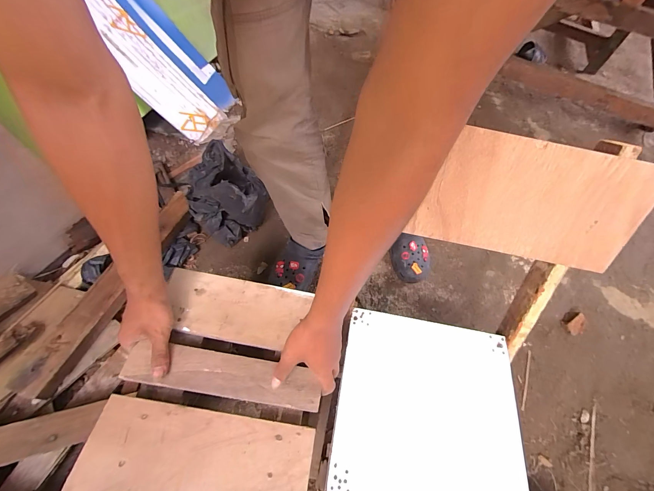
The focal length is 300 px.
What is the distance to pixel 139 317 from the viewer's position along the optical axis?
1.371ft

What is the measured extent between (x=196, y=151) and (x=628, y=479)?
4.645 feet

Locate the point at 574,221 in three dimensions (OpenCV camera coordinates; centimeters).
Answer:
(33.9, -3.2, 39.9)

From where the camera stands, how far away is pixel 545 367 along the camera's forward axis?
0.72 meters

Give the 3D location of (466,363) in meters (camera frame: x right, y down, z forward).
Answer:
(0.252, 0.213, 0.526)

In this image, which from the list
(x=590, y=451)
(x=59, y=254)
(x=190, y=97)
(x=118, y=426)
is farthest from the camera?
(x=190, y=97)

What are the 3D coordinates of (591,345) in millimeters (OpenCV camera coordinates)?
(702, 264, 764)

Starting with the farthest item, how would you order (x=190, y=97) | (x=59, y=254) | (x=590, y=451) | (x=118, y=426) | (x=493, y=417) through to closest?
1. (x=190, y=97)
2. (x=59, y=254)
3. (x=590, y=451)
4. (x=493, y=417)
5. (x=118, y=426)

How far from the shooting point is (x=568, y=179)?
37.5 centimetres

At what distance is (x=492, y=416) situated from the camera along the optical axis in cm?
47.8

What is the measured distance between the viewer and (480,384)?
1.659 ft

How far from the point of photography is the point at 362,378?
0.49 meters

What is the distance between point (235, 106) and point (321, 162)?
70.7 cm

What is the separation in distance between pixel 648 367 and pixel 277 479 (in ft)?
3.19

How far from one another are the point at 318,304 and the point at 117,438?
30.7 cm

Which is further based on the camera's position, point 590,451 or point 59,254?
point 59,254

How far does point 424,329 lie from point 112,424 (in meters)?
0.49

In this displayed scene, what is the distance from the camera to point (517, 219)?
408 mm

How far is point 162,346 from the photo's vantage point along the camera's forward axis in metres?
0.43

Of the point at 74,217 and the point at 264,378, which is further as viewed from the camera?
the point at 74,217

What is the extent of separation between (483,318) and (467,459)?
0.41 metres

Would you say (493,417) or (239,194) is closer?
(493,417)

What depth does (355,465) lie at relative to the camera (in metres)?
0.42
